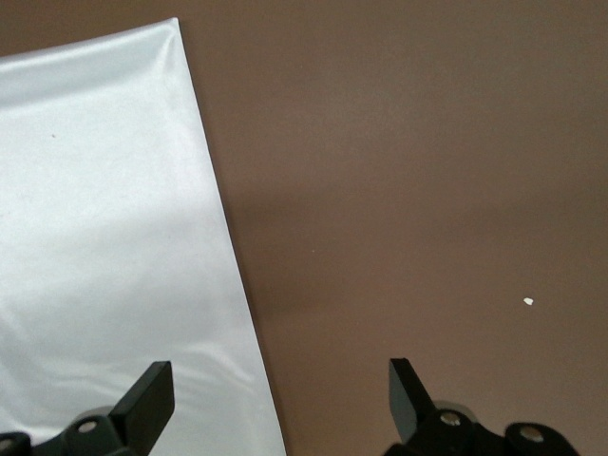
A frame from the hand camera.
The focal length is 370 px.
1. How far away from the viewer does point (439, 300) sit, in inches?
15.9
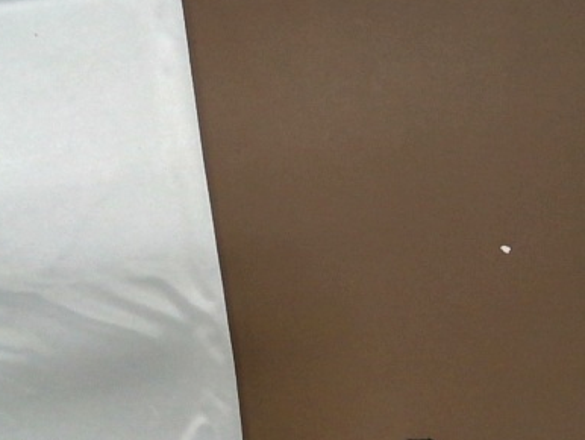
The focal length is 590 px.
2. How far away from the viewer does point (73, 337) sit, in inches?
23.9
